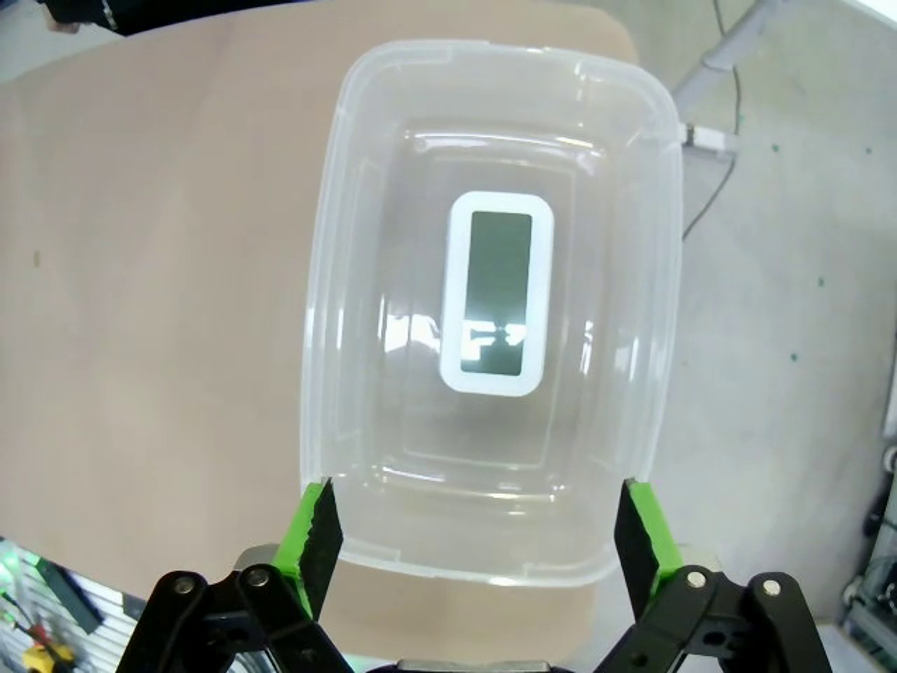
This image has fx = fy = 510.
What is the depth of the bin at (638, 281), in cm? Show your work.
Real size ≈ 21.6 cm
Edges: (307, 292), (673, 333)
Size in the image = √((673 − 307)² + (333 − 292)²) = 368 px
Depth = focal length × real size ÷ size in the image = 510 × 21.6 ÷ 368 = 29.9 cm
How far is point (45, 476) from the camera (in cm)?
43.2
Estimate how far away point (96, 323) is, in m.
0.411
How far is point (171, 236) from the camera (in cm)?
39.9
